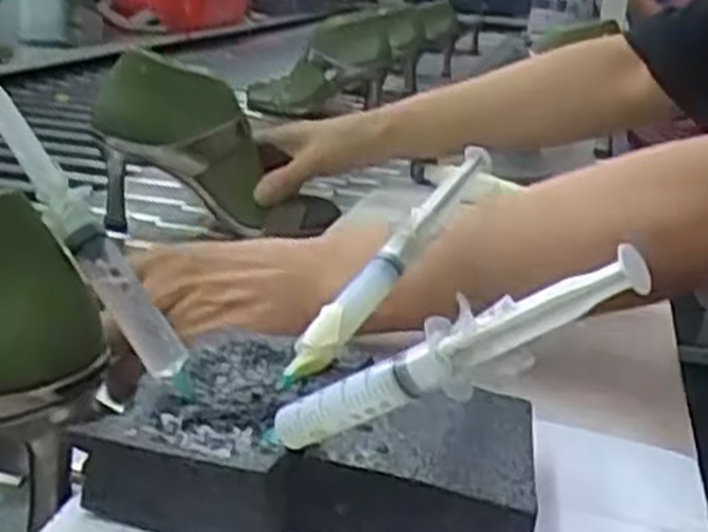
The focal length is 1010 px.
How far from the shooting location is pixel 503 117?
99.3 cm

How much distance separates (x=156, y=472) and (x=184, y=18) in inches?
98.53

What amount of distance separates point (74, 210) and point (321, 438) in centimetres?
13.8

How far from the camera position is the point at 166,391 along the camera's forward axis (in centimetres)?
41.0

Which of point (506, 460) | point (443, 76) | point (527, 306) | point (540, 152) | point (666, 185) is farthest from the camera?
point (443, 76)

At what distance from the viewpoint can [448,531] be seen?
0.366 meters

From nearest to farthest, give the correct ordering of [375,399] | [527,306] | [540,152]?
[527,306]
[375,399]
[540,152]

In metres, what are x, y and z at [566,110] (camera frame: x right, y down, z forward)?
(0.212, -0.155, 1.000)

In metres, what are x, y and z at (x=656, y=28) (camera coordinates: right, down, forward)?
(0.272, -0.214, 0.897)

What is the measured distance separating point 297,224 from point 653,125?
365mm

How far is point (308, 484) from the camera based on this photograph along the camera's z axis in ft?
1.220

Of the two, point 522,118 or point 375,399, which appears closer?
point 375,399

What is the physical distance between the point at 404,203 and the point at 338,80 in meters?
0.782

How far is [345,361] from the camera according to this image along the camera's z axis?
17.92 inches

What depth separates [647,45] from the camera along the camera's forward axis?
3.085ft

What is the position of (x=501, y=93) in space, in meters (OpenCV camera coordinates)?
(0.141, -0.164, 0.955)

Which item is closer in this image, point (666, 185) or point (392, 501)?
point (392, 501)

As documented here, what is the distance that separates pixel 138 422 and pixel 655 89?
666 mm

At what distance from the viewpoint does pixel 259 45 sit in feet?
9.402

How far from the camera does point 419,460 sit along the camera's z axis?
0.376 metres

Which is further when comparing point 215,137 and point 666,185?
point 215,137

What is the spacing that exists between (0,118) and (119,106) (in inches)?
22.57

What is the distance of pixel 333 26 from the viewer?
1.666 m
